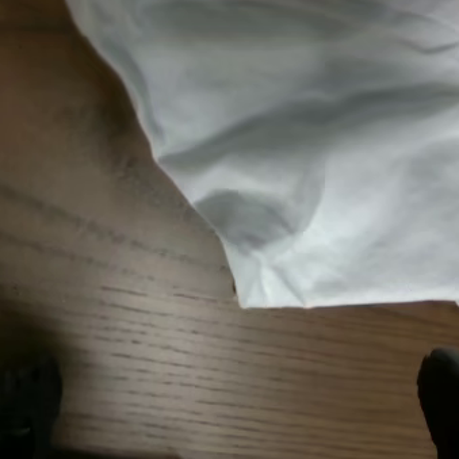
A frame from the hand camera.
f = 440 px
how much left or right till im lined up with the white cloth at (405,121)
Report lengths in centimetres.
7 centimetres to the right
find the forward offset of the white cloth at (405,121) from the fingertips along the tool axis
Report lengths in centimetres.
10 centimetres
